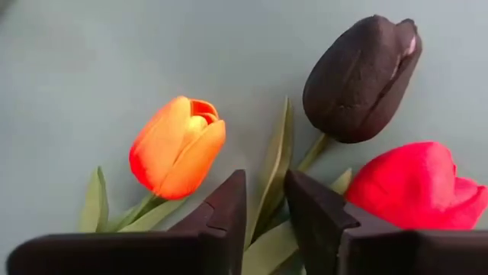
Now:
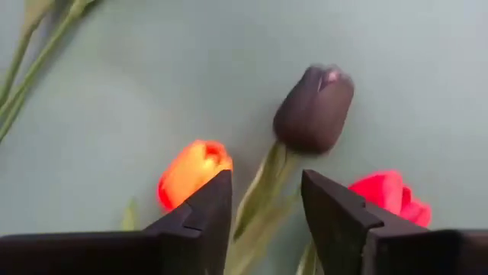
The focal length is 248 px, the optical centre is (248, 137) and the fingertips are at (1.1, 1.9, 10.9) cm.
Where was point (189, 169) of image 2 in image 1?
[170, 130]
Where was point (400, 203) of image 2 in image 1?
[453, 181]
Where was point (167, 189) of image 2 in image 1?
[141, 153]
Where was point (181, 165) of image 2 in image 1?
[159, 125]
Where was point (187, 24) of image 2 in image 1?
out of view
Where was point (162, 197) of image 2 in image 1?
[134, 163]
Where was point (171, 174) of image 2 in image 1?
[147, 135]
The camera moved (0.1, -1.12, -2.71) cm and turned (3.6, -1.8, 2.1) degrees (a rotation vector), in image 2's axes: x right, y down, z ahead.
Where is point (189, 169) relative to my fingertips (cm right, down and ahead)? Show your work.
Match in image 1: (170, 130)
Lens distortion: small
Without the rotation = (170, 130) rotated by (-3.6, 1.8, -2.1) degrees = (179, 148)
Parallax in y = 148 − 169 = -21 px
Pixels from centre = 148 − 137 = 11 px
Depth = (focal length × move down − pixels from centre × move ahead) / parallax = (248 × (-1.12) − 11 × (-2.71)) / (-21) = (-277.76 − (-29.81)) / (-21) = -247.95 / (-21) = 11.8 cm
Right of the camera = (x − centre x) × depth / focal length = (189 − 248) × 11.8 / 248 = -2.8 cm
Down from the camera = (y − centre y) × depth / focal length = (169 − 137) × 11.8 / 248 = 1.5 cm
From the fingertips = (right, down, depth) − fingertips = (-2.8, 1.5, 11.8) − (1.1, 1.9, 10.9) = (-3.9, -0.4, 0.9) cm
Between the fingers? maybe
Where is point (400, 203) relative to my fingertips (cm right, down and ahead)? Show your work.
Match in image 1: (453, 181)
Lens distortion: small
Without the rotation = (453, 181) rotated by (-3.6, 1.8, -2.1) degrees = (471, 191)
Parallax in x = 471 − 400 = 71 px
Pixels from centre = 471 − 248 = 223 px
Depth = (focal length × move right − pixels from centre × move ahead) / parallax = (248 × 0.1 − 223 × (-2.71)) / 71 = (24.8 − (-604.33)) / 71 = 629.13 / 71 = 8.9 cm
Right of the camera = (x − centre x) × depth / focal length = (400 − 248) × 8.9 / 248 = 5.5 cm
Down from the camera = (y − centre y) × depth / focal length = (203 − 137) × 8.9 / 248 = 2.4 cm
From the fingertips = (right, down, depth) − fingertips = (5.5, 2.4, 8.9) − (1.1, 1.9, 10.9) = (4.4, 0.5, -2.0) cm
Between the fingers? maybe
